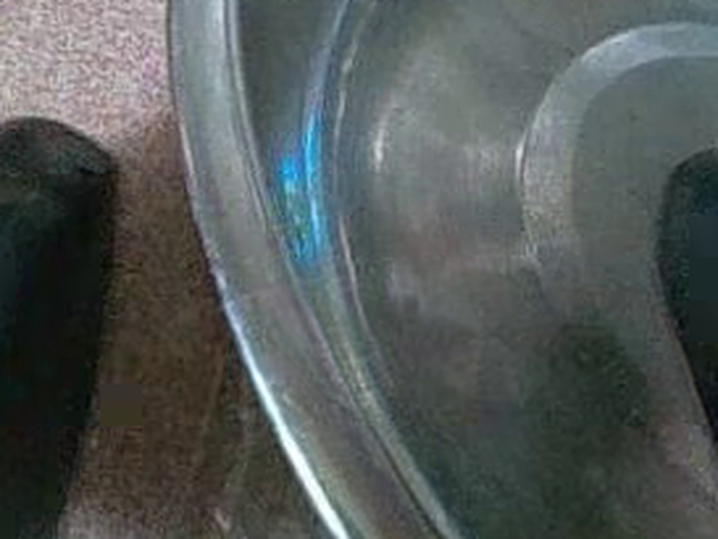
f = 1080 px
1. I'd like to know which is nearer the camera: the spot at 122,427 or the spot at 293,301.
spot at 293,301
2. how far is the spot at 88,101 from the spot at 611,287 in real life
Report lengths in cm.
6.1
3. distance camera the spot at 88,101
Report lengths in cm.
11.2
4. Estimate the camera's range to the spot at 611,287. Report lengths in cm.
12.0
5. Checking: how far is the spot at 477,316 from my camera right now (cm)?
11.3
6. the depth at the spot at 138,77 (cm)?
11.6
